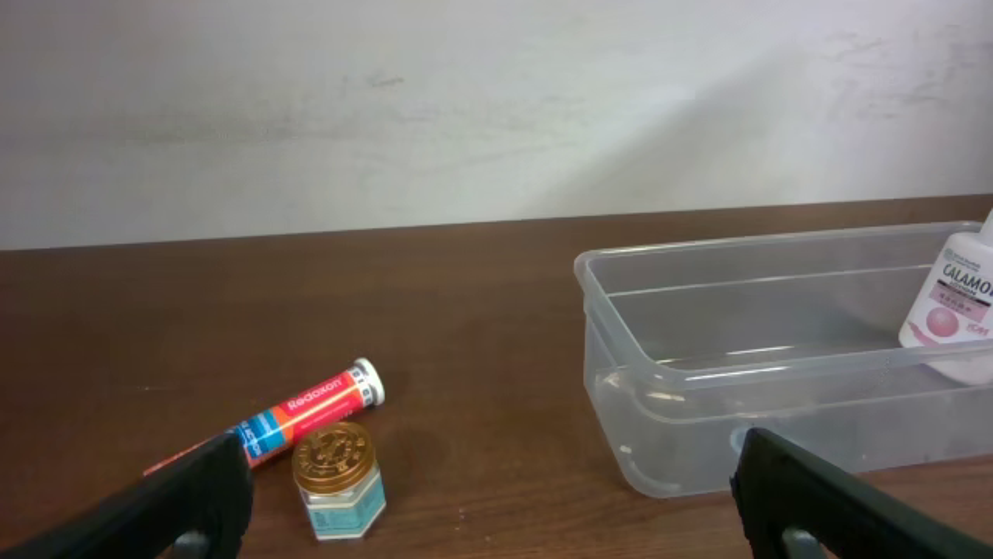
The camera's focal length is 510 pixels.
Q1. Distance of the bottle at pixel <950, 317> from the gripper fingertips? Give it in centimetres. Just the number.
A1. 39.4

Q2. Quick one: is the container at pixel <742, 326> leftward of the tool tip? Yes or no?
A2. No.

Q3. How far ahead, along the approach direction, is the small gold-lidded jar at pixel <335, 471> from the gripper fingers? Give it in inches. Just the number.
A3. 4.5

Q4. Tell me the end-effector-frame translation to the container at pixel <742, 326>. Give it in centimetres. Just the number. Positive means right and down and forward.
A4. (18.2, 12.4, 25.1)

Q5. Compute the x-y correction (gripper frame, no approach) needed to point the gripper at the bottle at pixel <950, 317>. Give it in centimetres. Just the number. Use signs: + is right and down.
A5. (30.8, 10.0)

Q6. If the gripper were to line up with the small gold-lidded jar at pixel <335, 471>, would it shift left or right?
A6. left

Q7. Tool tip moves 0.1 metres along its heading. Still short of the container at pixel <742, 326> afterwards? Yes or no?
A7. Yes.

